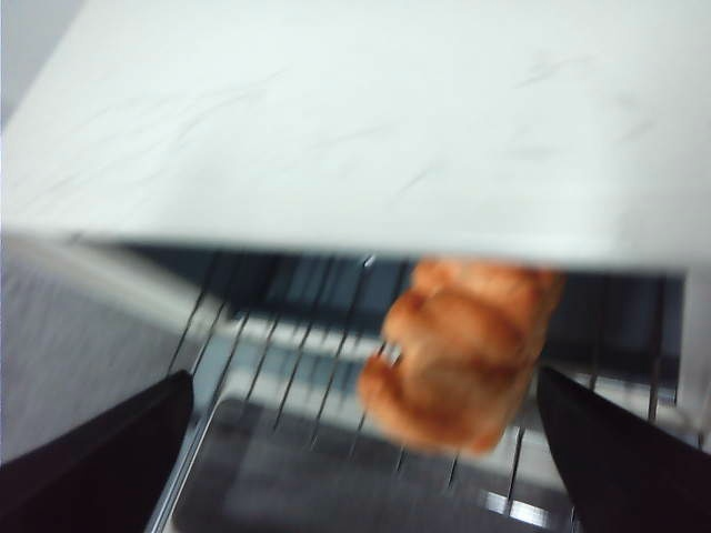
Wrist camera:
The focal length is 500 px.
Pixel <528, 173> sits 92 mm from the camera.
Out of pixel <433, 167> and pixel <76, 339>, closest to the camera is pixel <433, 167>.
The 3D distance between pixel <433, 167> and pixel <89, 287> comes to 254 mm.
